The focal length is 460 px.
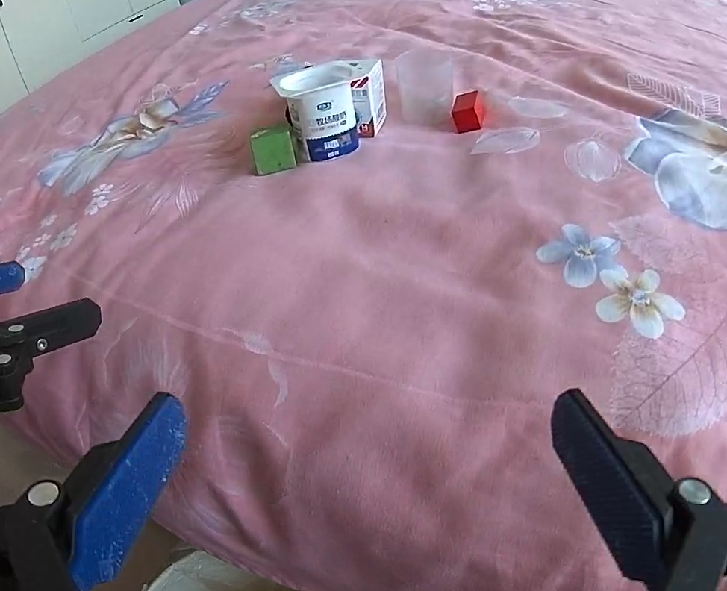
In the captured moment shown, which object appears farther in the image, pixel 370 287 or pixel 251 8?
pixel 251 8

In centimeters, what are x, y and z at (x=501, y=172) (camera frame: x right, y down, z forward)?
(9.1, -8.1, 28.5)

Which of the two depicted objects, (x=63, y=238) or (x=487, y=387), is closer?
(x=487, y=387)

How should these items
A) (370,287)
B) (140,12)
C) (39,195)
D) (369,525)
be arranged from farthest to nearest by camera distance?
(140,12) → (39,195) → (370,287) → (369,525)

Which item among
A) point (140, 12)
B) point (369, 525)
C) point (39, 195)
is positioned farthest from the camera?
point (140, 12)

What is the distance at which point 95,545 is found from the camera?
0.212ft

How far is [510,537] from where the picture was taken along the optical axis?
16.2 cm

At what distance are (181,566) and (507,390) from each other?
1.238 feet

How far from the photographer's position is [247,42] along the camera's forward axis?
62.3cm

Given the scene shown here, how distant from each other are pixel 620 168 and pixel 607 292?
11.9cm

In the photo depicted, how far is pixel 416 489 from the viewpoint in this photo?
0.177m

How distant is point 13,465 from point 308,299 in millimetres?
1100

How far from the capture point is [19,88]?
147.2 cm

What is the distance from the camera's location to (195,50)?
687mm

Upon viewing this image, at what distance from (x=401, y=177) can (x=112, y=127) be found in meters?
0.420

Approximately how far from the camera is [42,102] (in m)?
0.717

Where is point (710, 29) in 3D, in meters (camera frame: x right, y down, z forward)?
(0.634, -0.474, 0.545)

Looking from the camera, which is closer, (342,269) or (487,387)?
(487,387)

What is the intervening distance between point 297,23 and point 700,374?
2.517ft

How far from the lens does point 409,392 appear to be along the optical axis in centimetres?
19.3

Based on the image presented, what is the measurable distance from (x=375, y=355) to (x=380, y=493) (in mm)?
62

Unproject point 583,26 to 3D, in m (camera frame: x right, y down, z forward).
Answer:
(0.324, -0.390, 0.530)

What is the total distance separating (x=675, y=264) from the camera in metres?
0.208
